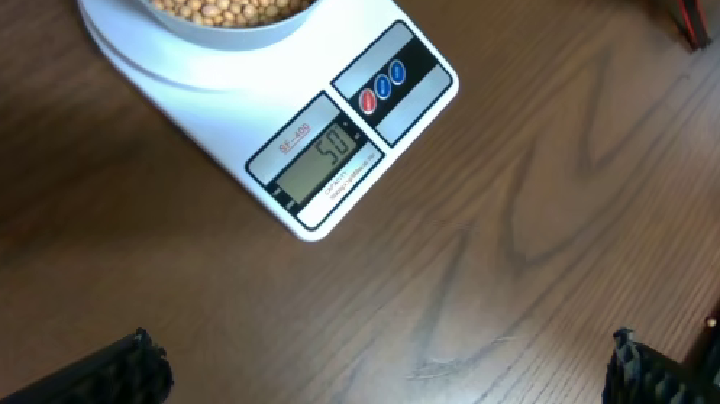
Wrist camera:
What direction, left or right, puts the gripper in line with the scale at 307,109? left
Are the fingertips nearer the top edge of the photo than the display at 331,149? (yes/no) no
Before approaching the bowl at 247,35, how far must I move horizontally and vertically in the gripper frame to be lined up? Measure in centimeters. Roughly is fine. left by 7 cm, up by 5 cm
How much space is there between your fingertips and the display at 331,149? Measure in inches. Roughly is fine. 8 in
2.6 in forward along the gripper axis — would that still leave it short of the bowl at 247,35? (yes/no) yes
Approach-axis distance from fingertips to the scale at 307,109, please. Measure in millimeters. 204 mm
